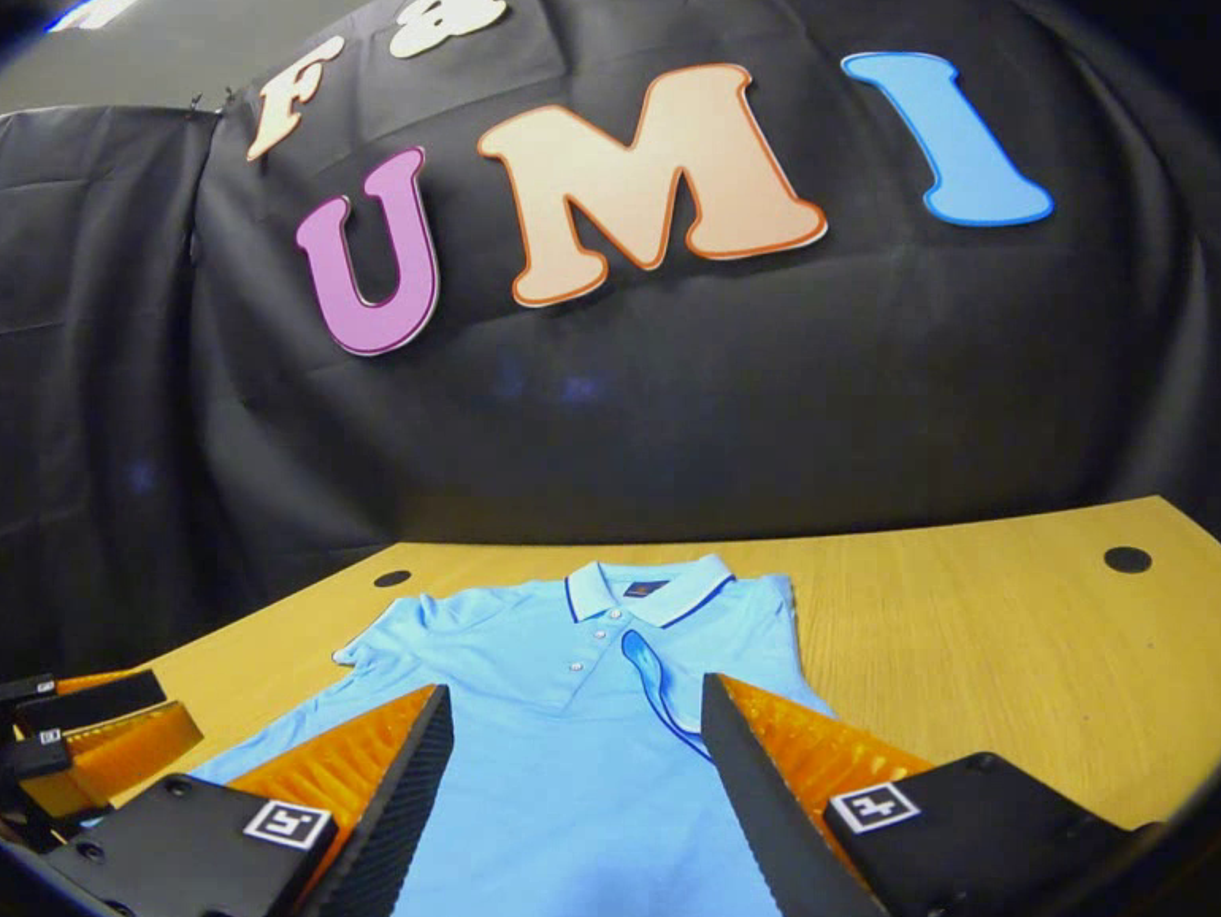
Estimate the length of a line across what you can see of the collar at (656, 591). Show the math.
Physical size ≈ 15.3 cm
Endpoints: (567, 598), (720, 587)
Size in pixels = √((720 - 567)² + (598 - 587)²) = 153 px
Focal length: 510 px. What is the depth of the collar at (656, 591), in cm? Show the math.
Distance = focal length · physical size / size in pixels = 510 · 15.3 / 153 = 51.0 cm
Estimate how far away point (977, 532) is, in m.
0.408
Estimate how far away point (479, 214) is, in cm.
56.1
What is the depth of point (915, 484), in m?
0.473
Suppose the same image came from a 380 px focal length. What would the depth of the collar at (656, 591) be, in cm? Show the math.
Distance = focal length · physical size / size in pixels = 380 · 15.3 / 153 = 38.0 cm
